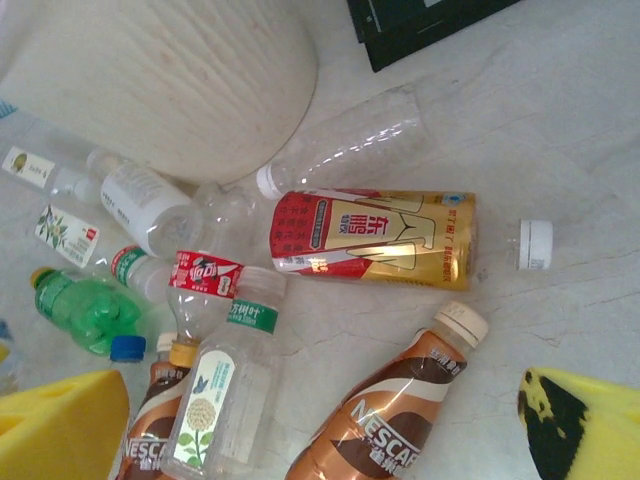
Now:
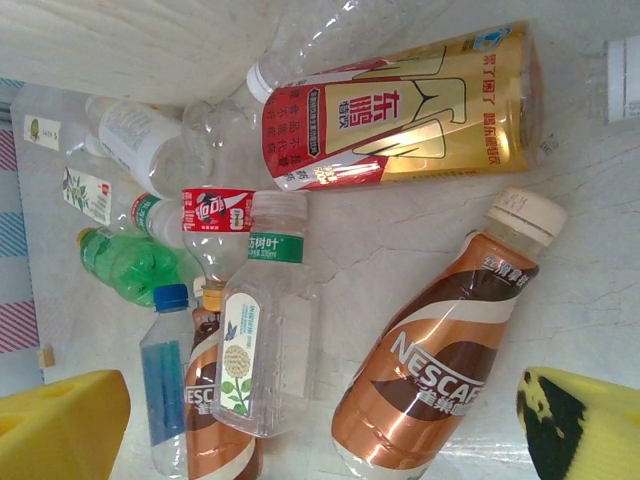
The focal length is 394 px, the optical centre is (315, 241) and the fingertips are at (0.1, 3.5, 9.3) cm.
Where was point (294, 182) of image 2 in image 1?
[291, 265]
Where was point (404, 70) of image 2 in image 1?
[393, 204]
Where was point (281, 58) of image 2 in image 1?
[292, 168]
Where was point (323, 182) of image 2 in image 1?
[315, 270]
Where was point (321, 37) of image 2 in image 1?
[329, 163]
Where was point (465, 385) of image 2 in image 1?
[407, 449]
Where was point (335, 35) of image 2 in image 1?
[339, 164]
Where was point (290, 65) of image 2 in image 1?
[298, 175]
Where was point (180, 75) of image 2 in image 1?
[203, 159]
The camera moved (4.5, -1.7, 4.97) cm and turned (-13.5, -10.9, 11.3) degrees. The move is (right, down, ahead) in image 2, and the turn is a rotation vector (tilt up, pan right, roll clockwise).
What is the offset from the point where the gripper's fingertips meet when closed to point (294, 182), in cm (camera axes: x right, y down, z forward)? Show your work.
Same point in image 1: (291, 265)
Lens distortion: small
Corrected for the turn = (291, 265) rotated by (13.5, 10.9, -11.3) degrees = (362, 168)
Parallax in x = 362 - 294 = 68 px
Pixels from centre = 362 - 315 = 47 px
Depth = (focal length × move right - pixels from centre × move ahead) / parallax = (394 × 4.5 - 47 × 4.97) / 68 = (1773 - 233.59) / 68 = 1539.41 / 68 = 22.6 cm
Right of the camera = (x - centre x) × depth / focal length = (294 - 315) × 22.6 / 394 = -1.2 cm
Down from the camera = (y - centre y) × depth / focal length = (182 - 241) × 22.6 / 394 = -3.4 cm
From the fingertips = (right, down, depth) - fingertips = (-1.2, -3.4, 22.6) - (0.1, 3.5, 9.3) = (-1.3, -6.9, 13.3) cm
Would closing now pinch that exact spot? no
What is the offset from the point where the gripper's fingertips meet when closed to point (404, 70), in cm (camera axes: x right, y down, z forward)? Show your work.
Same point in image 1: (393, 204)
Lens distortion: small
Corrected for the turn = (393, 204) rotated by (13.5, 10.9, -11.3) degrees = (462, 77)
Parallax in x = 462 - 404 = 58 px
Pixels from centre = 462 - 315 = 147 px
Depth = (focal length × move right - pixels from centre × move ahead) / parallax = (394 × 4.5 - 147 × 4.97) / 58 = (1773 - 730.59) / 58 = 1042.41 / 58 = 18.0 cm
Right of the camera = (x - centre x) × depth / focal length = (404 - 315) × 18.0 / 394 = 4.1 cm
Down from the camera = (y - centre y) × depth / focal length = (70 - 241) × 18.0 / 394 = -7.8 cm
From the fingertips = (right, down, depth) - fingertips = (4.1, -7.8, 18.0) - (0.1, 3.5, 9.3) = (4.0, -11.3, 8.7) cm
Would closing now pinch that exact spot? no
